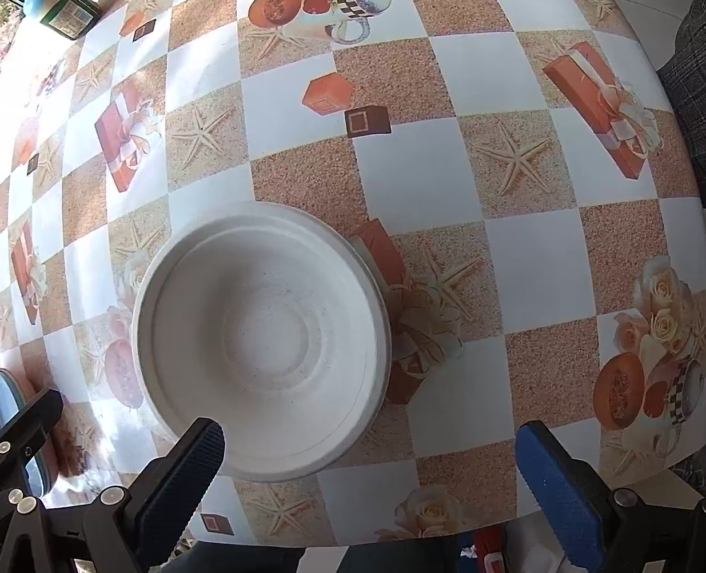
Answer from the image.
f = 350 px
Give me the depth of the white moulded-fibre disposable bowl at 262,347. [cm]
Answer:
18.7
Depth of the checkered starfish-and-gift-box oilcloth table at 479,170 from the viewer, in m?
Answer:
0.175
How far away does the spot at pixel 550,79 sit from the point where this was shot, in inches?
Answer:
6.4
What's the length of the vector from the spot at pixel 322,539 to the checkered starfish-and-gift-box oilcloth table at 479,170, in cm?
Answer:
25.2
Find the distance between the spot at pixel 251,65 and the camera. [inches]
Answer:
7.5
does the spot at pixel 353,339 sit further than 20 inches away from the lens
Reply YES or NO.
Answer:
NO.
